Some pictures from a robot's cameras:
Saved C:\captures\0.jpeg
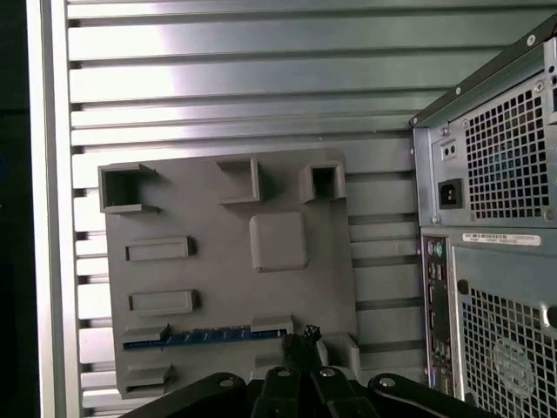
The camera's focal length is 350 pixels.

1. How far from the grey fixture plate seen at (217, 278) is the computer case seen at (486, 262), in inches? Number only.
8.2
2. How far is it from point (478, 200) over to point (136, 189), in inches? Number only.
11.0
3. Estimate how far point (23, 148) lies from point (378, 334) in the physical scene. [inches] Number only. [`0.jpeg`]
49.3
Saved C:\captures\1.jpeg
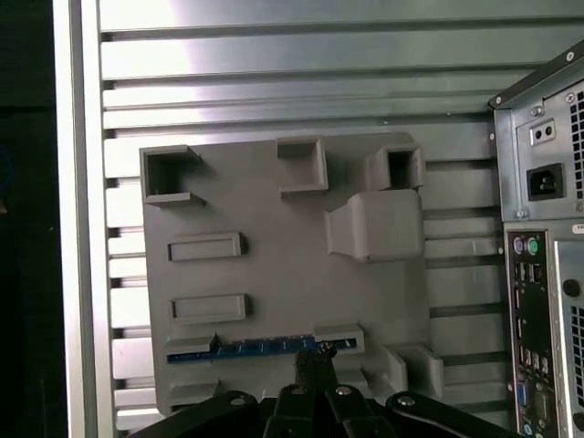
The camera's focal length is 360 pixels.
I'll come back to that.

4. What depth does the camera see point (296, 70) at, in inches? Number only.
11.5
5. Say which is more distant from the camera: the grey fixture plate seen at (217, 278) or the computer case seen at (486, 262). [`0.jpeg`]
grey fixture plate
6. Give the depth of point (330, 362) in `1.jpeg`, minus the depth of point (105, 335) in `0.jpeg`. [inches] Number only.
-6.4
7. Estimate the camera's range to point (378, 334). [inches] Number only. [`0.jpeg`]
12.5
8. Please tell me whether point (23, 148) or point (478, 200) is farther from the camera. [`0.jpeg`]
point (23, 148)
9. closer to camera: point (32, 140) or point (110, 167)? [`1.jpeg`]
point (110, 167)
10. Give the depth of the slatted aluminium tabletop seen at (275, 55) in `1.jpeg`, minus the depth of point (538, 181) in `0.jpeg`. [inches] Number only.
3.9
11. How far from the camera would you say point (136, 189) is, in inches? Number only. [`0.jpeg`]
12.1
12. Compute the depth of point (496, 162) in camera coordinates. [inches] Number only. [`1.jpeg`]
11.7
